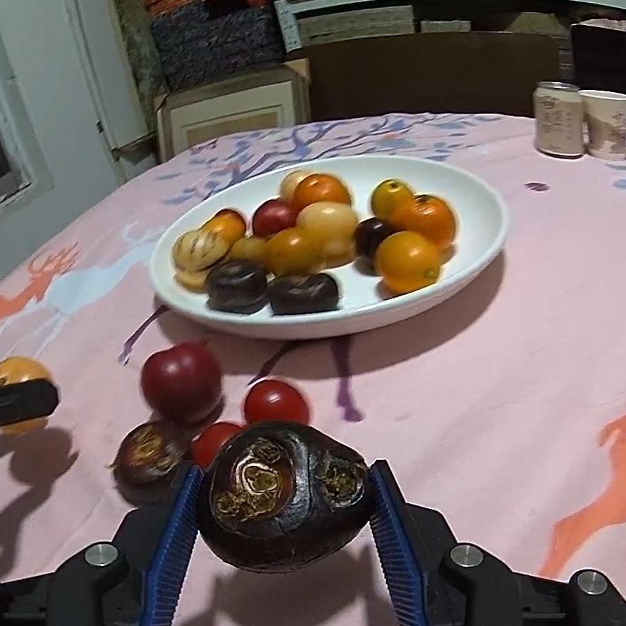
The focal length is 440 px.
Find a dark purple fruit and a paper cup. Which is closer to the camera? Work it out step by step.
Dark purple fruit: pixel (285, 494), depth ≈ 10.3 cm
Paper cup: pixel (606, 110), depth ≈ 35.4 cm
Depths: 10.3 < 35.4
Answer: dark purple fruit
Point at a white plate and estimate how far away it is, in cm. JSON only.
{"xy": [480, 210], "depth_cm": 28.2}
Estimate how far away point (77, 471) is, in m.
0.21
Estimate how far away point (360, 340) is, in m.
0.24
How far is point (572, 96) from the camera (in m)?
0.36
